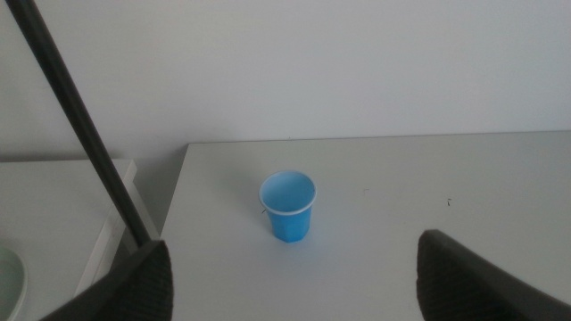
**Question:** Is the dark slanted pole at (80, 125) to your left, gripper-wise?
**Answer:** Yes.

**Question:** How far does the hand need to go straight ahead to be even with the dark slanted pole at (80, 125) (inches)? Reply in plain English.
**Answer:** 12 inches in the pointing direction.

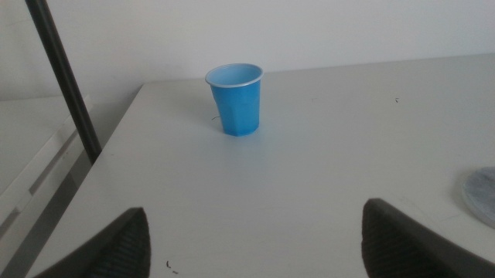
**Question:** Is the cup to your left, gripper-wise?
**Answer:** Yes.

**Question:** How far does the hand need to go straight ahead to be even with the cup (inches)? Reply in plain English.
**Answer:** 12 inches in the pointing direction.

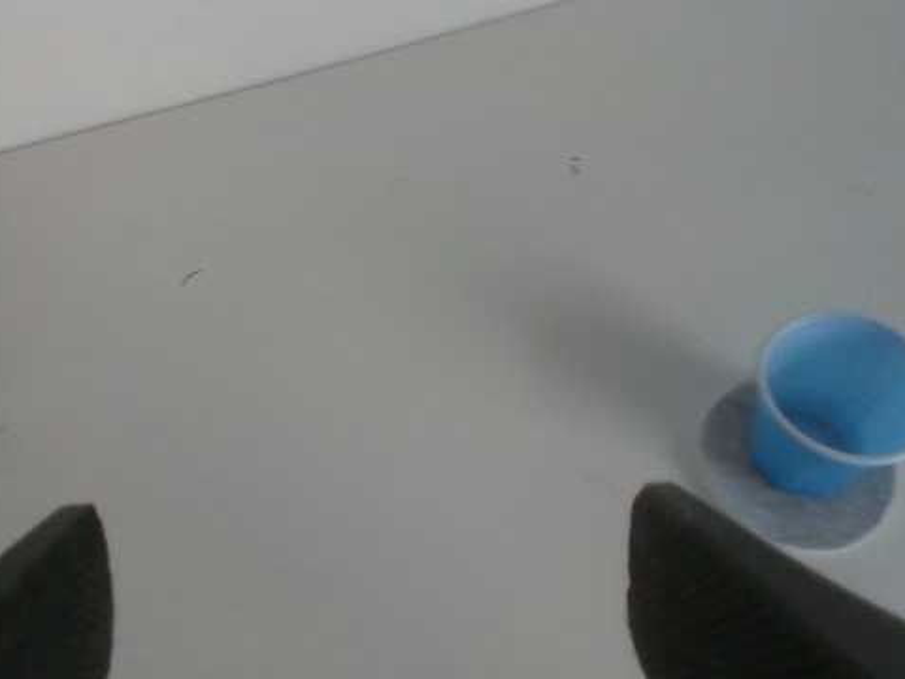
**Question:** Is the cup at (836, 412) to your left, gripper-wise?
**Answer:** No.

**Question:** How far does the hand need to go straight ahead to be even with the cup at (836, 412) (inches)? Reply in plain English.
**Answer:** 10 inches in the pointing direction.

